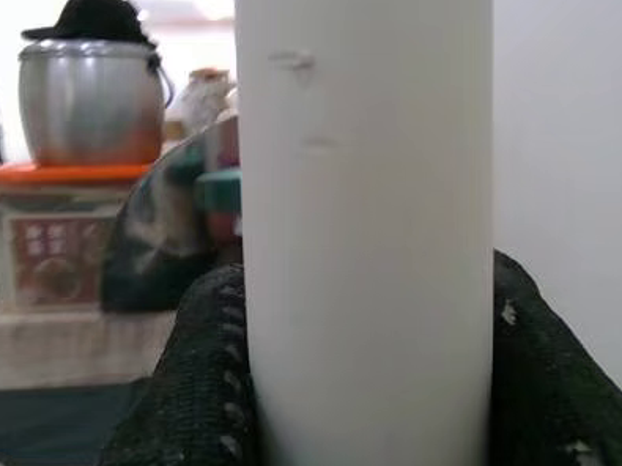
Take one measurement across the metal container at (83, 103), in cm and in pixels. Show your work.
True size ≈ 25.8 cm
Edges: (21, 103), (162, 103)
Apparent size = 162 − 21 = 141 px
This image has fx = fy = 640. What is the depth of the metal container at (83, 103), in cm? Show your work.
Distance from the camera = focal length × true size ÷ apparent size = 640 × 25.8 ÷ 141 = 117.1 cm
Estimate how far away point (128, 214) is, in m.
1.144
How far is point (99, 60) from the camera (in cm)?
113.2
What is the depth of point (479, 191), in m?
0.062
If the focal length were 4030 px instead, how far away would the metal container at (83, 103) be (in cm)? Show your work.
Distance from the camera = focal length × true size ÷ apparent size = 4030 × 25.8 ÷ 141 = 737.4 cm
